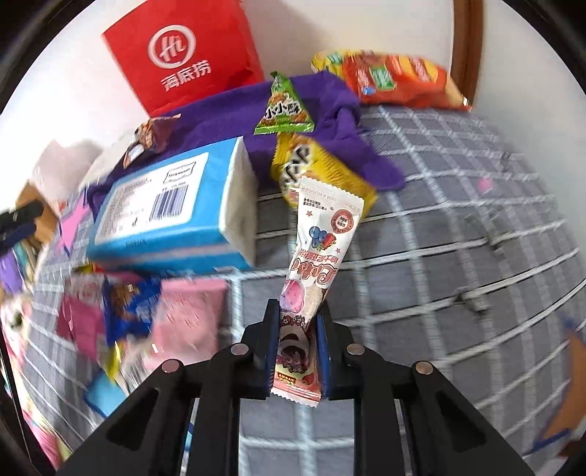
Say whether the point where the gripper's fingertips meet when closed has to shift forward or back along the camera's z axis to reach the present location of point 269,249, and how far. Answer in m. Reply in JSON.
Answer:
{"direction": "forward", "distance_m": 0.040}

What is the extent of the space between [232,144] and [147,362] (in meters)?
0.165

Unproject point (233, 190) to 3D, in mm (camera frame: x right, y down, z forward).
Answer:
(-41, -37, 135)

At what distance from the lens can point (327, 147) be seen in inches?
6.52

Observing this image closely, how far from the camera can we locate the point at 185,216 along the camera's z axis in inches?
4.88

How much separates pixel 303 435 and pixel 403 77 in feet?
1.305

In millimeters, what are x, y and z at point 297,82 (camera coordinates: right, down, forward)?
(-1, -251, 272)

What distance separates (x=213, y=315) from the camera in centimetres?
13.9

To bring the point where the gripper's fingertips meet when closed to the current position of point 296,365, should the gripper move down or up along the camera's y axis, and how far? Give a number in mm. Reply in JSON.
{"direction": "down", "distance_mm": 20}

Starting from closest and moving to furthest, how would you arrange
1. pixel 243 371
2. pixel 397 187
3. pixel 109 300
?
pixel 243 371 → pixel 109 300 → pixel 397 187

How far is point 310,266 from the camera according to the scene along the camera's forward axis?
10.5 cm

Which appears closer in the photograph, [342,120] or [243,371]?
[243,371]

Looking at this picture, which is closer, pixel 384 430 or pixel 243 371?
pixel 384 430

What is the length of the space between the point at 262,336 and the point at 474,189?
8.74 inches

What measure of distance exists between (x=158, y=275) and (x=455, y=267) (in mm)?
238

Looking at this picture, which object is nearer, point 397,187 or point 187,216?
point 187,216

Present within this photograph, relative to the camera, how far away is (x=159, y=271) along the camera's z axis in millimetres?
163

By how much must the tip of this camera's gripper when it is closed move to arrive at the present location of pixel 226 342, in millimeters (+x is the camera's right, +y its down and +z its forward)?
(-50, 27, 10)

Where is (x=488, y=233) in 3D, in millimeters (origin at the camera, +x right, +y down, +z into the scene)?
(163, -14, 141)

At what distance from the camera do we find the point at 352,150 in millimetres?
167

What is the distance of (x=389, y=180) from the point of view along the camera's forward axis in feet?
0.579

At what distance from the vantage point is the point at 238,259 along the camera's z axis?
14.9cm

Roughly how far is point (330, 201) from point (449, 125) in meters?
0.274

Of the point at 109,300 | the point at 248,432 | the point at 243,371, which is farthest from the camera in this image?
the point at 109,300

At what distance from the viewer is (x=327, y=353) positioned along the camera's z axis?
0.077 metres

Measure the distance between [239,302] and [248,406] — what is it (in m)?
0.072

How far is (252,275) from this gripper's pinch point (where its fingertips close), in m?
0.048
